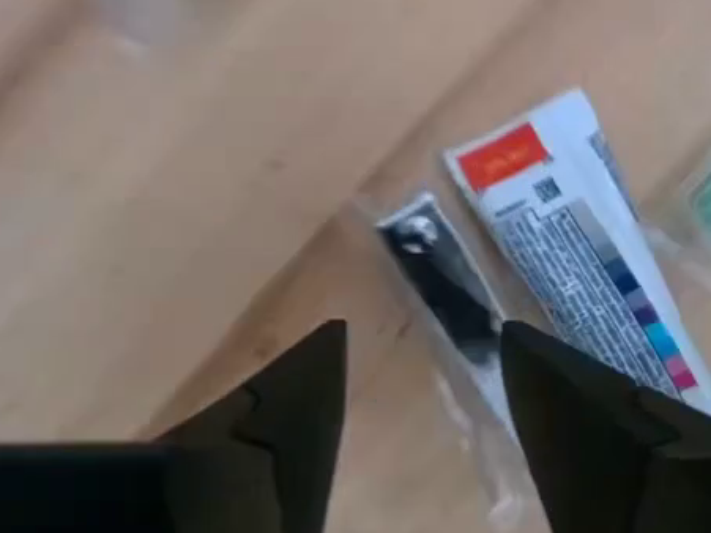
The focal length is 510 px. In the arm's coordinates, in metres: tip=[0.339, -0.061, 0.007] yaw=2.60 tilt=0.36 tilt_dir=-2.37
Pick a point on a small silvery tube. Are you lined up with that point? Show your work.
Small silvery tube: at (443, 283)
Where the gripper would land: (415, 336)
Offset right in the image ≈ 0.006 m
Offset up in the image ≈ 0.013 m
Image right, in the arm's axes = (cos(yaw), sin(yaw)) = (cos(2.60), sin(2.60)) = (-0.857, 0.516)
Image up, in the arm's axes = (-sin(yaw), cos(yaw)) = (-0.516, -0.857)
Move = offset right × image right + offset up × image up = 0.006 × (-0.857, 0.516) + 0.013 × (-0.516, -0.857) = (-0.012, -0.008) m
Target = tip + move = (0.339, -0.061) + (-0.012, -0.008) = (0.327, -0.069) m
Distance to move = √((-0.012)² + (-0.008)²) = 0.014 m
Lined up (within 0.02 m)? 0.014 < 0.02, so yes
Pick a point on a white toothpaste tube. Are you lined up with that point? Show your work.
White toothpaste tube: at (577, 238)
Where the gripper would land: (415, 336)
Offset right in the image ≈ 0.036 m
Offset up in the image ≈ 0.024 m
Image right, in the arm's axes = (cos(yaw), sin(yaw)) = (cos(2.60), sin(2.60)) = (-0.857, 0.516)
Image up, in the arm's axes = (-sin(yaw), cos(yaw)) = (-0.516, -0.857)
Move = offset right × image right + offset up × image up = 0.036 × (-0.857, 0.516) + 0.024 × (-0.516, -0.857) = (-0.043, -0.002) m
Target = tip + move = (0.339, -0.061) + (-0.043, -0.002) = (0.296, -0.063) m
Distance to move = √((-0.043)² + (-0.002)²) = 0.043 m
Lined up (within 0.02 m)? 0.043 ≥ 0.02, so no
